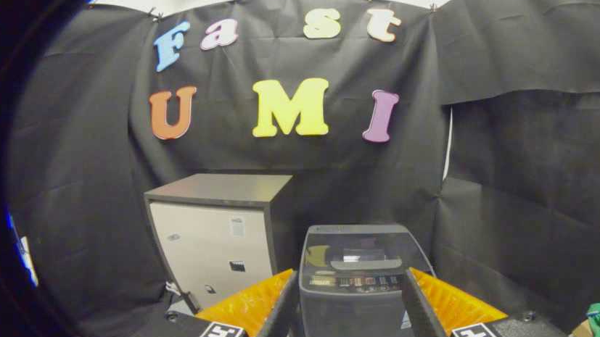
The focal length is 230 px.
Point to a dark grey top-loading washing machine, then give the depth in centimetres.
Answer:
x=358, y=296, 48cm
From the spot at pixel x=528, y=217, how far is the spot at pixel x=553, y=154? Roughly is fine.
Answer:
~27cm
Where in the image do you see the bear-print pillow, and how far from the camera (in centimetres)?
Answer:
I can't spot any bear-print pillow.
